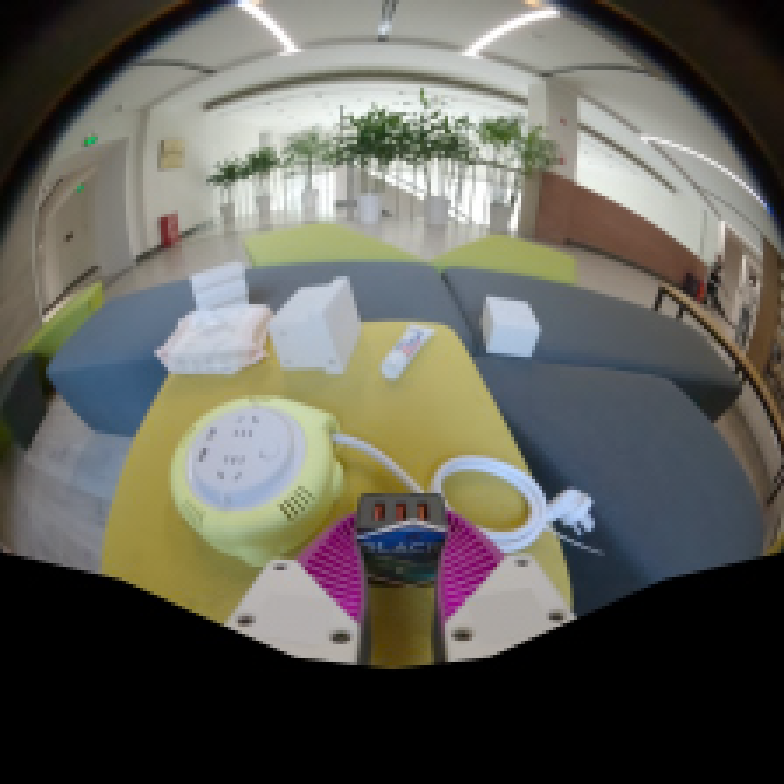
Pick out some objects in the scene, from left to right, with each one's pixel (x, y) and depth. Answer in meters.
- red fire extinguisher: [169, 225], 3.304 m
- green potted plant: [225, 173], 4.030 m
- green potted plant: [257, 166], 4.119 m
- round yellow power strip: [257, 477], 0.184 m
- green potted plant: [309, 148], 4.112 m
- white box: [320, 327], 0.307 m
- green potted plant: [372, 141], 2.778 m
- white tube: [414, 337], 0.377 m
- green potted plant: [439, 145], 2.858 m
- green potted plant: [498, 190], 3.738 m
- white box: [512, 327], 0.453 m

